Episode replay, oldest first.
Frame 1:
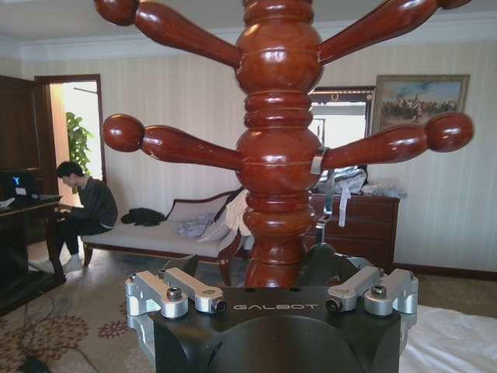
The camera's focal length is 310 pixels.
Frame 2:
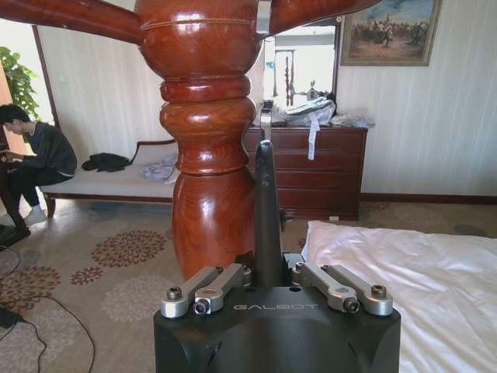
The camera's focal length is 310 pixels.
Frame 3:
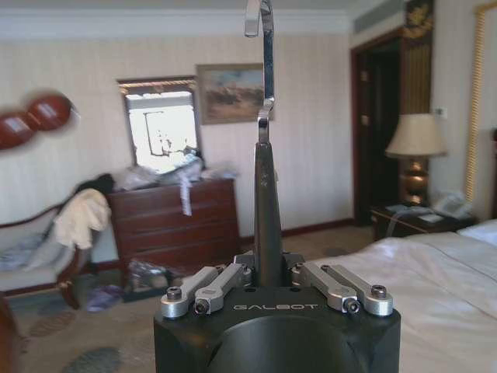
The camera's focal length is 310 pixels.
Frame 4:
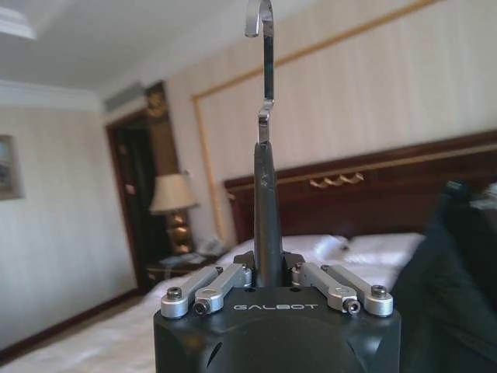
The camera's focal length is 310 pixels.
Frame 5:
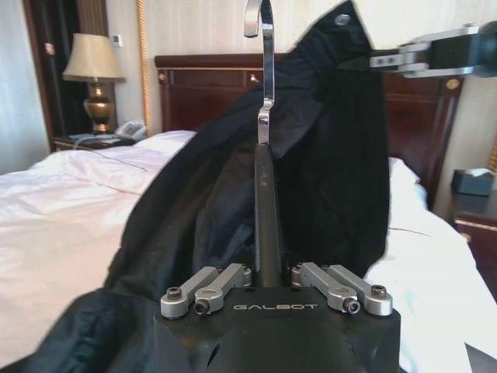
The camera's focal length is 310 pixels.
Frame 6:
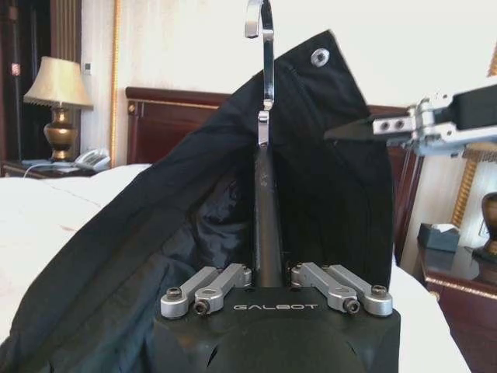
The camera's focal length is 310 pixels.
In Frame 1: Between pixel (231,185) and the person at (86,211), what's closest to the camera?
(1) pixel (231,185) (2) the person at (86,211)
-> 2
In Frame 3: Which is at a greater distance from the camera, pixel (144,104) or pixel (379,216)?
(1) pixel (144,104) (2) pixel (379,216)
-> 1
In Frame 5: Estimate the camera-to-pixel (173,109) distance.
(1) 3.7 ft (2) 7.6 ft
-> 2
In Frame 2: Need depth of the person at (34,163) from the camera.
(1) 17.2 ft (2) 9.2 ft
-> 2
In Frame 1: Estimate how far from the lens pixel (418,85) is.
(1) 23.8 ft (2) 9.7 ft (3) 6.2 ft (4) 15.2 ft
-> 2
